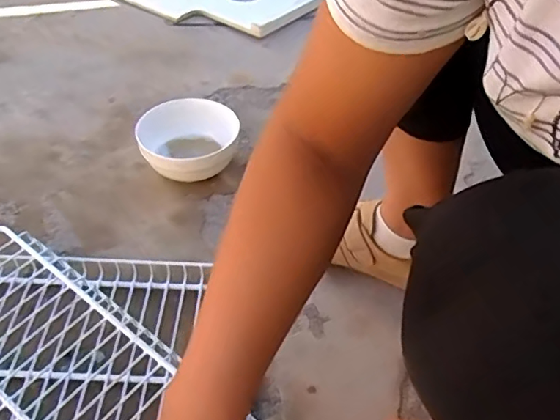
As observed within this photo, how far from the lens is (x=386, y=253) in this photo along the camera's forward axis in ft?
1.97

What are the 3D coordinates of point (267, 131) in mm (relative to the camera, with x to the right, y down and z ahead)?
(-8, -50, 338)

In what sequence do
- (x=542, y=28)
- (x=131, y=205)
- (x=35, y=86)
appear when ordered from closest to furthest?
(x=542, y=28) < (x=131, y=205) < (x=35, y=86)

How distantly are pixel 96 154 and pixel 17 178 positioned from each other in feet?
0.37

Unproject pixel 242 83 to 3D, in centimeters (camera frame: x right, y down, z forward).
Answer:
(-6.6, -22.4, 94.0)

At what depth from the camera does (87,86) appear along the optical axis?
90.9cm

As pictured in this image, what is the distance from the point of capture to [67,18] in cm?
108.9

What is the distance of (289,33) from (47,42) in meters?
0.47

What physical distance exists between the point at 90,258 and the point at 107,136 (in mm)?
272

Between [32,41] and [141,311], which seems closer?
[141,311]

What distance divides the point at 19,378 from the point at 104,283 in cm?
13.9

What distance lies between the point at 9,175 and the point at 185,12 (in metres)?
0.55

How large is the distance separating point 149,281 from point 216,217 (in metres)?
0.13

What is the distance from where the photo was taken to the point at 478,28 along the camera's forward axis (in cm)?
25.6

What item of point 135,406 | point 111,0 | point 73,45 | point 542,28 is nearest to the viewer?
point 542,28

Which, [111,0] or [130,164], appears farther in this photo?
[111,0]

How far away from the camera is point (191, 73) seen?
37.29 inches

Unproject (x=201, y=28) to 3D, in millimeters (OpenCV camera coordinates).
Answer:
(-161, -369, 1077)

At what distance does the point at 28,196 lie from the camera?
721 mm

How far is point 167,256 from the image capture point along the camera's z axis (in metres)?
0.65

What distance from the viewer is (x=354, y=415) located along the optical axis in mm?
528

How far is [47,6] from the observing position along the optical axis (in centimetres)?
111.0
